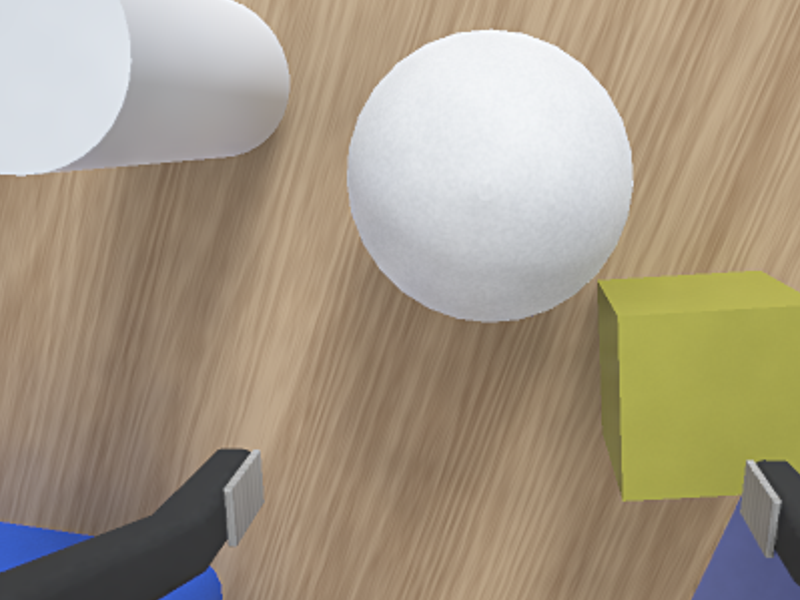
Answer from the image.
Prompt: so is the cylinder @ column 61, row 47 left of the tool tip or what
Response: yes

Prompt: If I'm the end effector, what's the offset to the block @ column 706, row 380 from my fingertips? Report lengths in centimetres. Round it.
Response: right 4 cm, up 2 cm, forward 1 cm

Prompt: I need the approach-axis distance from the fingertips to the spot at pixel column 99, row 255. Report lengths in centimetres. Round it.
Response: 5 cm

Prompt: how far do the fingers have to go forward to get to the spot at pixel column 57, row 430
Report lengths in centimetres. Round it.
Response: 5 cm

